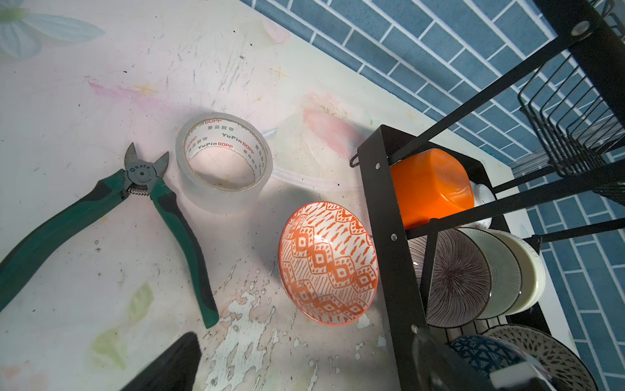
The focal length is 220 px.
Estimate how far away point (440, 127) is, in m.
0.233
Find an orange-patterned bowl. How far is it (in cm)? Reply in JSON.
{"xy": [326, 253], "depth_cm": 27.5}
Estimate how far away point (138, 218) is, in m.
0.209
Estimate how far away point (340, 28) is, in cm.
43.7
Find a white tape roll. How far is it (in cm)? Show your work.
Pixel: (213, 129)
Edges: (180, 169), (270, 153)
Size in the image = sqrt((270 - 180)^2 + (169 - 153)^2) = 91 px
Actual size ≈ 9.0 cm
Depth = focal length * actual size / size in the image = 220 * 9.0 / 91 = 21.8 cm
